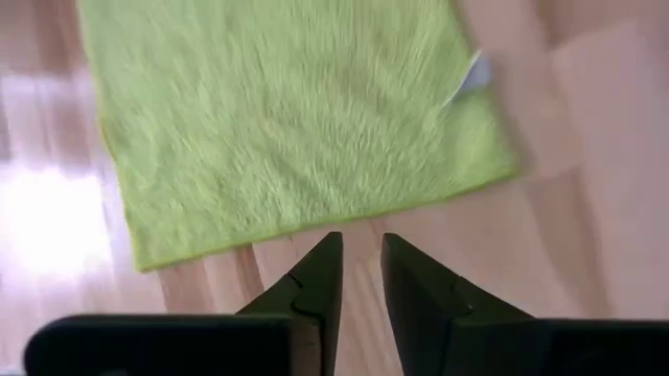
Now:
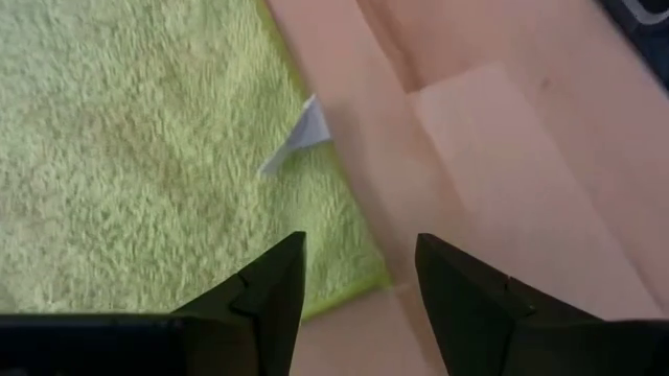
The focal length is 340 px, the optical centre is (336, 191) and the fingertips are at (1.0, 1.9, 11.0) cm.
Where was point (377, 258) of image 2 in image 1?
[512, 159]
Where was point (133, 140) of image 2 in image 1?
[355, 81]
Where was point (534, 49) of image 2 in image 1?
out of view
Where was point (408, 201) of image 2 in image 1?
[538, 123]
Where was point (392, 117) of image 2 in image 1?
[535, 67]
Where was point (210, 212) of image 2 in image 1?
[406, 128]
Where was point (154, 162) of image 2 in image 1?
[369, 96]
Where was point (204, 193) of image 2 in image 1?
[402, 116]
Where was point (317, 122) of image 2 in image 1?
[481, 69]
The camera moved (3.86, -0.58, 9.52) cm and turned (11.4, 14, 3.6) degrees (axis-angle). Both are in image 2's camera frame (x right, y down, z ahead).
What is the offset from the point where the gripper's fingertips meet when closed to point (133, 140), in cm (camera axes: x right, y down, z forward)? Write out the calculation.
Match in image 1: (355, 81)
Lens distortion: small
Corrected for the turn = (355, 81) rotated by (-11.4, -14, -3.6) degrees = (267, 153)
Disparity in x = 267 - 133 = 134 px
Pixels from centre = 267 - 336 = -69 px
Depth = (focal length · move right - pixels from centre · move ahead) / disparity = (340 · 3.86 - (-69) · 9.52) / 134 = (1312.4 - (-656.88)) / 134 = 1969.28 / 134 = 14.7 cm
Right of the camera = (x - centre x) · depth / focal length = (133 - 336) · 14.7 / 340 = -8.8 cm
Down from the camera = (y - centre y) · depth / focal length = (140 - 191) · 14.7 / 340 = -2.2 cm
From the fingertips = (right, down, depth) - fingertips = (-8.8, -2.2, 14.7) - (1.0, 1.9, 11.0) = (-9.8, -4.1, 3.7) cm
Between the fingers? no
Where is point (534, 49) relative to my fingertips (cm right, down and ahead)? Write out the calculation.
Match in image 1: out of view, so can't triangulate
Depth ≈ 14.4 cm
Right of the camera = (x - centre x) · depth / focal length = (534 - 336) · 14.4 / 340 = 8.4 cm
Down from the camera = (y - centre y) · depth / focal length = (49 - 191) · 14.4 / 340 = -6.0 cm
From the fingertips = (right, down, depth) - fingertips = (8.4, -6.0, 14.4) - (1.0, 1.9, 11.0) = (7.4, -7.9, 3.4) cm
Between the fingers? no
